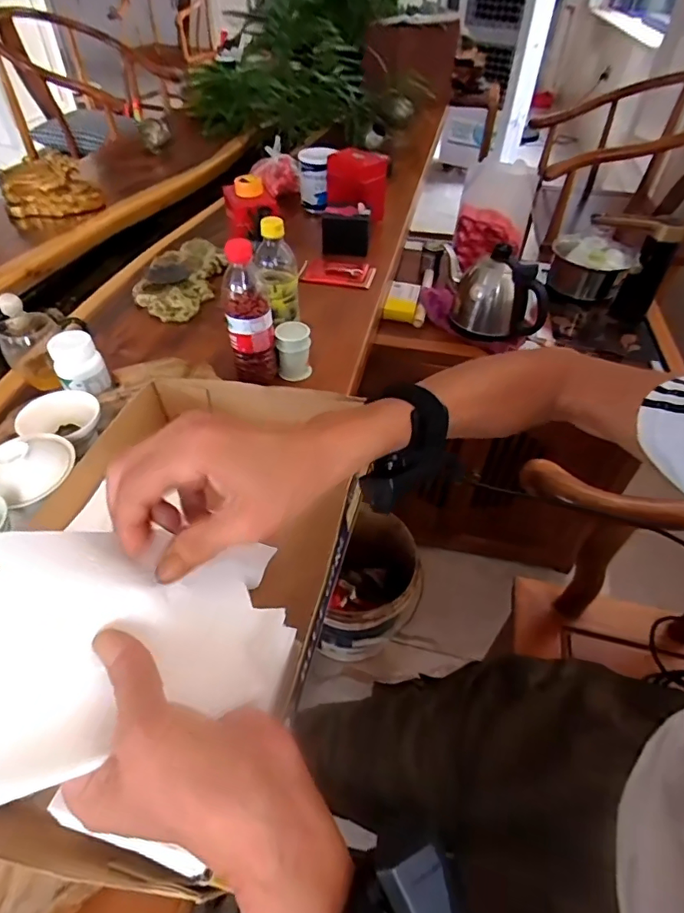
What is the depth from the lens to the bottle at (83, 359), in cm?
67.0
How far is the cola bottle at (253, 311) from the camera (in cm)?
70.7
